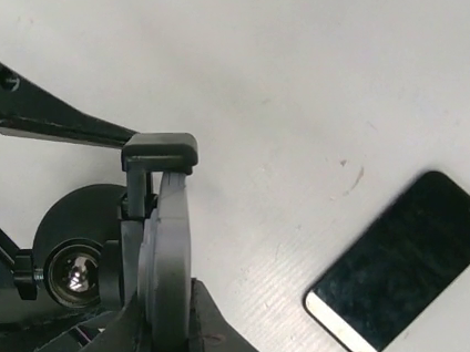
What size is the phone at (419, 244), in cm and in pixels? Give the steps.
Physical span ≈ 14.6 cm
Opposite edges: (331, 332), (468, 196)
Apparent span = sqrt((468 - 331)^2 + (332 - 196)^2) = 193 px
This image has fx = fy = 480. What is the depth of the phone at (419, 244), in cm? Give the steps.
Distance = focal length * physical span / apparent span = 480 * 14.6 / 193 = 36.3 cm
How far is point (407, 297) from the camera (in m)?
0.360
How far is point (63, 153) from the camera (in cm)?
40.7
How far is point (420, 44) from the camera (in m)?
0.371
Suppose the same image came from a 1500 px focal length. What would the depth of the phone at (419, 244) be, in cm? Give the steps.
Distance = focal length * physical span / apparent span = 1500 * 14.6 / 193 = 113.5 cm
